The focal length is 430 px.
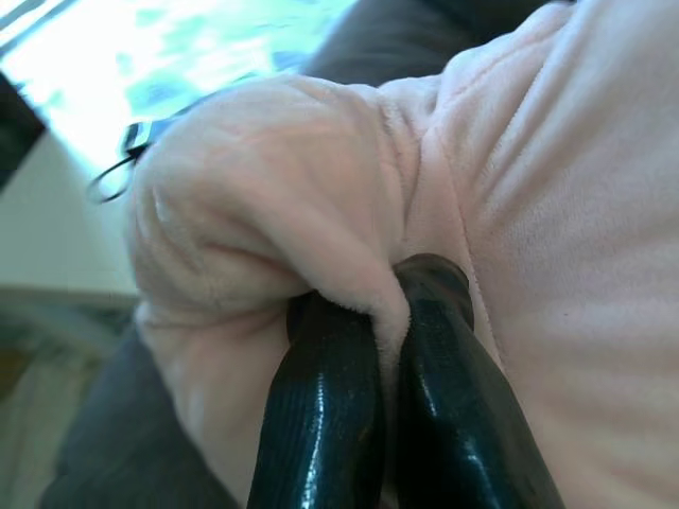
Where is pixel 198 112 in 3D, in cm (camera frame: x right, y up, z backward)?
(-2.5, 2.3, -7.4)

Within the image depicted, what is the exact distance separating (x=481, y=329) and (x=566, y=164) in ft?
0.129

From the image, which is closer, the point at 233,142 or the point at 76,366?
the point at 233,142

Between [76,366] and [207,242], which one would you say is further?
[76,366]

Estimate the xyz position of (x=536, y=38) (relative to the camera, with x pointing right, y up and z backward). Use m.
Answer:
(0.049, 0.053, -0.108)

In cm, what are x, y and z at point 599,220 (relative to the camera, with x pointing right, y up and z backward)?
(5.2, 0.6, -8.5)

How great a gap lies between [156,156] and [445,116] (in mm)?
70

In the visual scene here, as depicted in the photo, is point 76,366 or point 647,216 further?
point 76,366

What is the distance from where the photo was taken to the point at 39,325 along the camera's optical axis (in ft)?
2.716

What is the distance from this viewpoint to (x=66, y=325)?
2.658ft

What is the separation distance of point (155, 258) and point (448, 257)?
0.200ft

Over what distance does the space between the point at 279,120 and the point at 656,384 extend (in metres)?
0.085

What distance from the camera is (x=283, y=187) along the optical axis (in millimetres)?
64

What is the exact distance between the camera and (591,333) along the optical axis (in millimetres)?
85

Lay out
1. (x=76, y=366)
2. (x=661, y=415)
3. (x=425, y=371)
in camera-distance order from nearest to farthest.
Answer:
1. (x=425, y=371)
2. (x=661, y=415)
3. (x=76, y=366)

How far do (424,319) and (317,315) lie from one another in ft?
0.054

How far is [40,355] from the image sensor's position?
0.908m

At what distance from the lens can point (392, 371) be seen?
6.5 cm

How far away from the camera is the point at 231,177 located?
63 millimetres

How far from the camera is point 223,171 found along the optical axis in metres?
0.063

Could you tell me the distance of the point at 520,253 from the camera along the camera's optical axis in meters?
0.094

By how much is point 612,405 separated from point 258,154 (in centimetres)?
8.2

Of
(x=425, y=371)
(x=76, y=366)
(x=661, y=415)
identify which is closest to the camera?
(x=425, y=371)
